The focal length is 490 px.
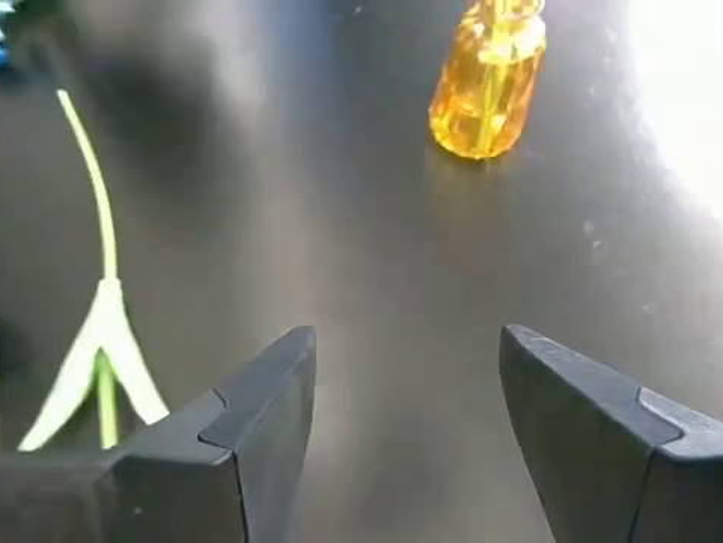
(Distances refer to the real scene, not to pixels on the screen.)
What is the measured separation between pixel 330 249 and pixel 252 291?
2.32 inches

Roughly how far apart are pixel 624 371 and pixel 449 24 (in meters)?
0.305

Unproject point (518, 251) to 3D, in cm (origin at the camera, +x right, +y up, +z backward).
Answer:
(10.7, 1.4, -33.3)

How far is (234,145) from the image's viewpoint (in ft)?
1.206

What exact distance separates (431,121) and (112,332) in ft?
0.862

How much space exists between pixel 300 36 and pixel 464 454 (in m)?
0.343

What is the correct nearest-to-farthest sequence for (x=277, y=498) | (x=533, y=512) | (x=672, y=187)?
(x=277, y=498) → (x=533, y=512) → (x=672, y=187)

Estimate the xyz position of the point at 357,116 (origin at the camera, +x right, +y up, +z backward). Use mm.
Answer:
(-3, 118, -376)

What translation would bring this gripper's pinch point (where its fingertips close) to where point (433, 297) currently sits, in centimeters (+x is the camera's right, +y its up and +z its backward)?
(3.4, 0.1, -21.3)

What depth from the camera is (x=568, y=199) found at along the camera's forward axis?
13.65 inches

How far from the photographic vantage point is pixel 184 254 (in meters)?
0.336

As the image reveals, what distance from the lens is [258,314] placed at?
0.320 meters

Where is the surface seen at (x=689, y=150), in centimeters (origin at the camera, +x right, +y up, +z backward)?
(24.7, 9.1, -36.1)

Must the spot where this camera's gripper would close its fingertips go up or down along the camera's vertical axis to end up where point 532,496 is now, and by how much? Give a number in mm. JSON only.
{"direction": "down", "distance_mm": 111}

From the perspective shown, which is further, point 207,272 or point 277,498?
point 207,272

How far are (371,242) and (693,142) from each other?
259 millimetres

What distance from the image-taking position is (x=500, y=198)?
1.141ft

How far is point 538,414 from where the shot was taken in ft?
0.286

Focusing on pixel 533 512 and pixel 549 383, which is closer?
pixel 549 383

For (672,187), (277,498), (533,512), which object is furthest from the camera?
(672,187)

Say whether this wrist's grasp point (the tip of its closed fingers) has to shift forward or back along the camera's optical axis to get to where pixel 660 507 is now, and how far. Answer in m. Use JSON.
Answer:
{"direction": "back", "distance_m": 0.052}

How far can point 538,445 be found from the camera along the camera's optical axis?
0.290ft

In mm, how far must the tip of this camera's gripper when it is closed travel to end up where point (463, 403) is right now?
204

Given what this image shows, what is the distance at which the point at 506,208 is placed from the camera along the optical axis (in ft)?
1.131

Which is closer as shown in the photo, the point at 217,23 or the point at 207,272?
the point at 207,272

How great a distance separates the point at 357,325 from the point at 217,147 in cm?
17.2

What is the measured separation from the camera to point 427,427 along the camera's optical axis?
0.293 meters
